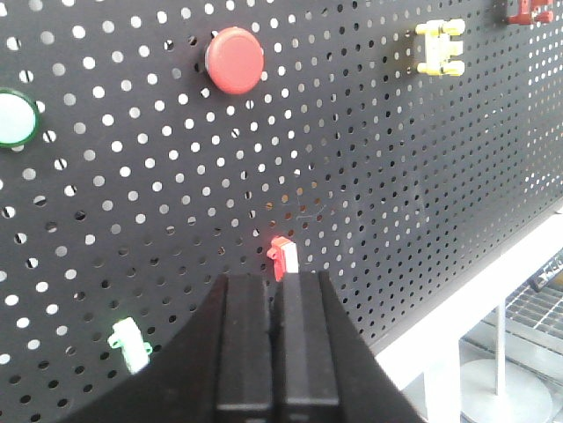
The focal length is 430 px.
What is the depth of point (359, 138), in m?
0.368
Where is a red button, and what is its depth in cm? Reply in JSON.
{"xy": [233, 55], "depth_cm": 25.8}
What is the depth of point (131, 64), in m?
0.251
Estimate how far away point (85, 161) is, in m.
0.248
